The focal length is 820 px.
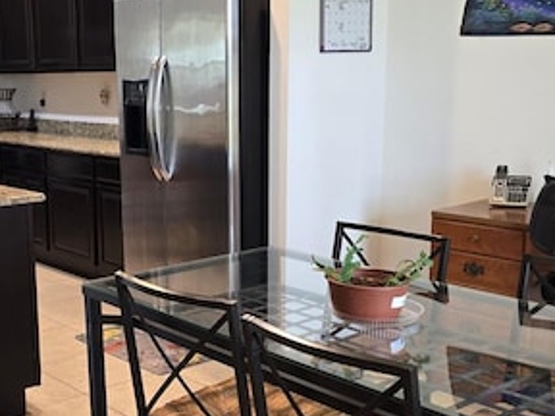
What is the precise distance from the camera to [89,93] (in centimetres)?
602

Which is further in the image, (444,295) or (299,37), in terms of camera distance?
(299,37)

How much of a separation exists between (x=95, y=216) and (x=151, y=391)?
1980mm

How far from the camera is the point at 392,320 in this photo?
206 cm

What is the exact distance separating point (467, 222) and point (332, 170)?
2.78 ft

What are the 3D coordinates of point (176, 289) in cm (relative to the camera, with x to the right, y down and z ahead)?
(-29, 24, 236)

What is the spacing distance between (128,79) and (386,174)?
1434 mm

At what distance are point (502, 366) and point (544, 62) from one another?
2173 millimetres

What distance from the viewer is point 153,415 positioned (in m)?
2.13

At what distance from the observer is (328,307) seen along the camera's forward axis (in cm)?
220

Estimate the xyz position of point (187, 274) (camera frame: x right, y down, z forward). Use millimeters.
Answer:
(-279, 208, 2539)

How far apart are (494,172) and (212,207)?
1299mm

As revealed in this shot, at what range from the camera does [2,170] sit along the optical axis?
587 cm

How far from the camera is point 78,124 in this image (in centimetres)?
613

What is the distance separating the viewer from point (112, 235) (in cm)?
498

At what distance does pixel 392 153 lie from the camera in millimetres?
4315

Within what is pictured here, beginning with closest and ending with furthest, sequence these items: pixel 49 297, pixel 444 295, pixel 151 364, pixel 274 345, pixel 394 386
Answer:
1. pixel 394 386
2. pixel 274 345
3. pixel 444 295
4. pixel 151 364
5. pixel 49 297

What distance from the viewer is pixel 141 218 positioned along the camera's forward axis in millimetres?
4412

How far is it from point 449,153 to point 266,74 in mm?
946

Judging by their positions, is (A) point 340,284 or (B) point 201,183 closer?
(A) point 340,284

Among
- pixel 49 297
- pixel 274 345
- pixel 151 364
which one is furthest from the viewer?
pixel 49 297

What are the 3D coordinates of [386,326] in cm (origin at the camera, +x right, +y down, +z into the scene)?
(26, 29, 204)

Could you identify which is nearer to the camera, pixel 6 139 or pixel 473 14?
pixel 473 14
